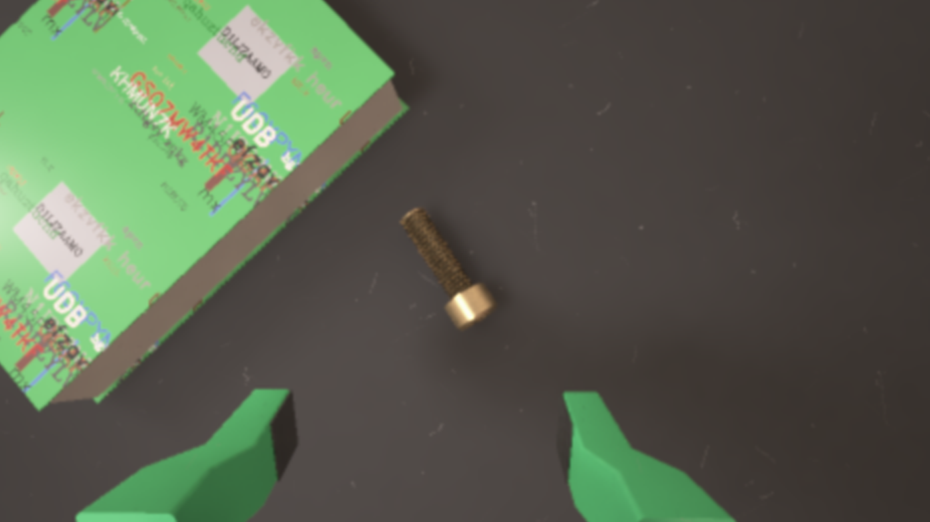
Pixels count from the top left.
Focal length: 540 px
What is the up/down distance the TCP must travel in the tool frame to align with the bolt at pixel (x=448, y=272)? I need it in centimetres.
1.8 up
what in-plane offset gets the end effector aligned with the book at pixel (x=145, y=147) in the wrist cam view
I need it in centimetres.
11.4 to the left, then 6.4 up
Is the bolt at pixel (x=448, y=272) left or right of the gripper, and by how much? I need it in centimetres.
0.4 to the right
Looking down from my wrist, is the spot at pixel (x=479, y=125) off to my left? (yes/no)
no
